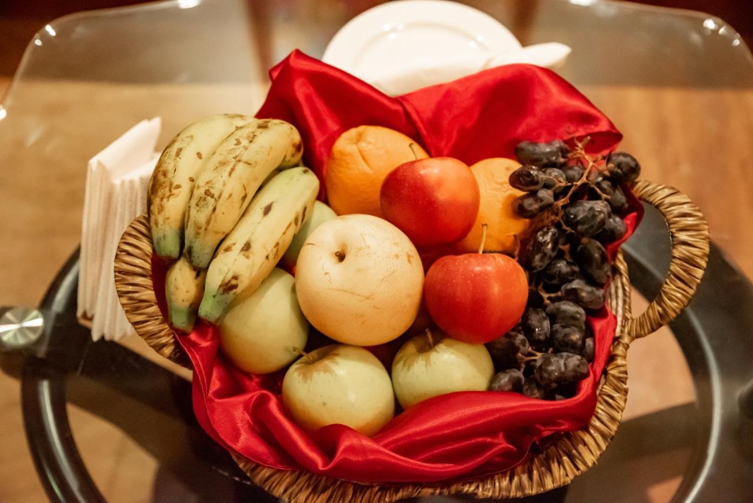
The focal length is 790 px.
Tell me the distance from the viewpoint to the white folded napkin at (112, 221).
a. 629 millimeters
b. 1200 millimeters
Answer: a. 629 millimeters
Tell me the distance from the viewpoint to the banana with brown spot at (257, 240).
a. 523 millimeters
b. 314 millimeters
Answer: a. 523 millimeters
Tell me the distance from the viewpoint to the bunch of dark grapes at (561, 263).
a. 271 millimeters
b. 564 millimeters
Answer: b. 564 millimeters
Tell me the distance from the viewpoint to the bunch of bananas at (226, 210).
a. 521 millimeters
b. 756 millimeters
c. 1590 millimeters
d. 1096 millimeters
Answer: a. 521 millimeters
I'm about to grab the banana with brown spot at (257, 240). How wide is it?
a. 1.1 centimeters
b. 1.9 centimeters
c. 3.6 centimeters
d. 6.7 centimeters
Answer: c. 3.6 centimeters
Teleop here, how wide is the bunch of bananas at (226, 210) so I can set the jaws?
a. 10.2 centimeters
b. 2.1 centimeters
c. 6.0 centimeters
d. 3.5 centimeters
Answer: a. 10.2 centimeters
